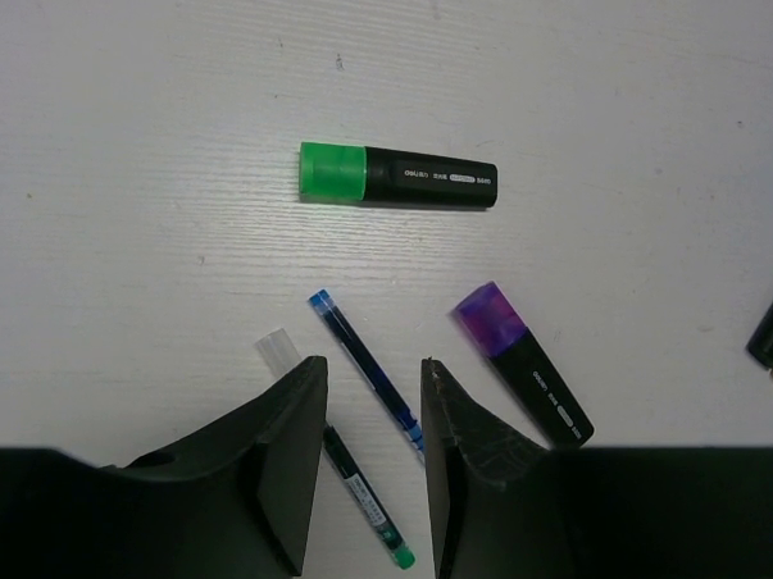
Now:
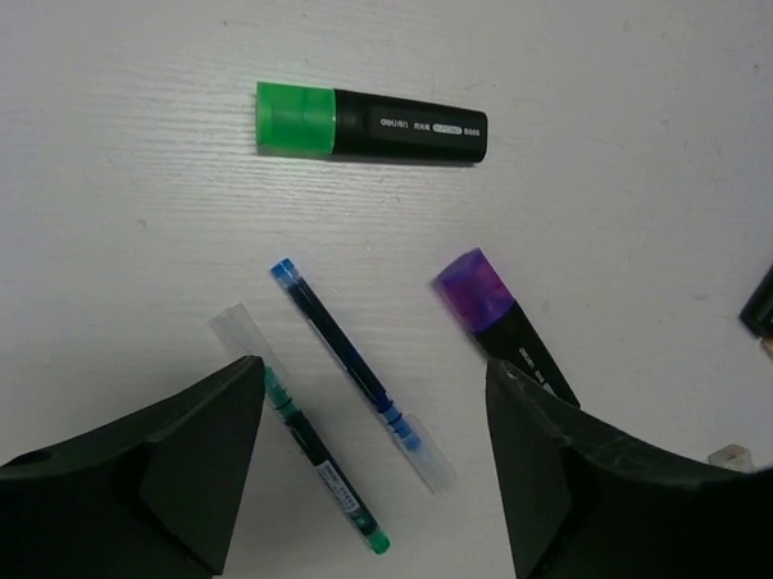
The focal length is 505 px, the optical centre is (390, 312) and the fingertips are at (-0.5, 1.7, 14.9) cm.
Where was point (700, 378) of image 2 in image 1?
[712, 407]
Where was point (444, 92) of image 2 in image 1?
[458, 149]
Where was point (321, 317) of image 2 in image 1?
[352, 341]
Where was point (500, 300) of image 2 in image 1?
[513, 328]
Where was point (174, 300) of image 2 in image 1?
[226, 325]
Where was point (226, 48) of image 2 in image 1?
[276, 116]
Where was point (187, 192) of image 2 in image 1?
[240, 233]
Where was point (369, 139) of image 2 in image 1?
[394, 188]
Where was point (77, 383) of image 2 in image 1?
[141, 397]
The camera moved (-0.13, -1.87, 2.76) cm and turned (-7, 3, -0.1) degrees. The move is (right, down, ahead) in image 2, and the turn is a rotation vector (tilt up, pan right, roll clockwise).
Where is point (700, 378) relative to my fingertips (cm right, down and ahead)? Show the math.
In image 1: (712, 407)
Lens distortion: small
Corrected for the turn = (712, 407) rotated by (7, -3, 0.1) degrees = (671, 343)
Disparity in y = 343 - 378 = -35 px
Pixels from centre = 343 - 312 = 31 px
Depth = (focal length * move down - pixels from centre * move ahead) / disparity = (505 * (-1.87) - 31 * 2.76) / (-35) = (-944.35 - 85.56) / (-35) = -1029.91 / (-35) = 29.4 cm
Right of the camera ~ 18.3 cm
Down from the camera ~ 3.9 cm
Offset = (right, down, depth) - fingertips = (18.3, 3.9, 29.4) - (-0.5, 1.7, 14.9) = (18.8, 2.2, 14.5) cm
Is that point where the fingertips would close? no
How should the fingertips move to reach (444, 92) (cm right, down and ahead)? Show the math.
In image 1: (458, 149)
Lens distortion: small
Corrected for the turn = (458, 149) rotated by (7, -3, 0.1) degrees = (434, 79)
Disparity in y = 79 - 92 = -13 px
Pixels from centre = 79 - 312 = -233 px
Depth = (focal length * move down - pixels from centre * move ahead) / disparity = (505 * (-1.87) - (-233) * 2.76) / (-13) = (-944.35 - (-643.08)) / (-13) = -301.27 / (-13) = 23.2 cm
Right of the camera = (x - centre x) * depth / focal length = (444 - 390) * 23.2 / 505 = 2.5 cm
Down from the camera = (y - centre y) * depth / focal length = (92 - 312) * 23.2 / 505 = -10.1 cm
Offset = (right, down, depth) - fingertips = (2.5, -10.1, 23.2) - (-0.5, 1.7, 14.9) = (3.0, -11.8, 8.3) cm
Is that point where the fingertips would close? no
